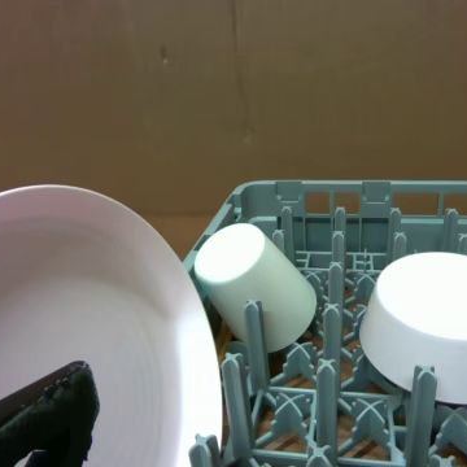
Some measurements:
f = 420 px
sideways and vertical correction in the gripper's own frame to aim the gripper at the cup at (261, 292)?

25 millimeters left and 91 millimeters down.

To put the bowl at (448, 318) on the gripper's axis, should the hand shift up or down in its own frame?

Down.

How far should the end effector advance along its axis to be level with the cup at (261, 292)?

180 millimeters.

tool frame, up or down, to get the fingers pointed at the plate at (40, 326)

Down.

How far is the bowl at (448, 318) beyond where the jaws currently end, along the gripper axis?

141 millimeters.

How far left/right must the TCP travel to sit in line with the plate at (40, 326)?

114 millimeters left.

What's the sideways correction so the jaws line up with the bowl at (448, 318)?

93 millimeters right.

